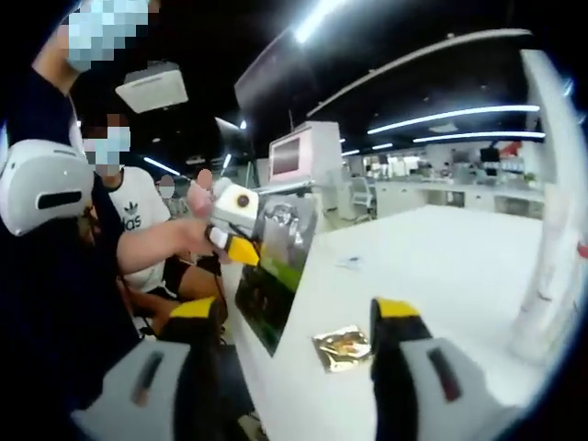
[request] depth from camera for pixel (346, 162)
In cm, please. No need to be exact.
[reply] The depth is 483 cm.
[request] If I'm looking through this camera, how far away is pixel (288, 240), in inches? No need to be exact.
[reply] It's roughly 7 in from the lens.
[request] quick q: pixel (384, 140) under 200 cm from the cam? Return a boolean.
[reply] False
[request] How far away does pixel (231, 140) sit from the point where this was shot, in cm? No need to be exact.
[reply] Estimated at 144 cm.
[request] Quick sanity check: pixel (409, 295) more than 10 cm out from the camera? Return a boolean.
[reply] True
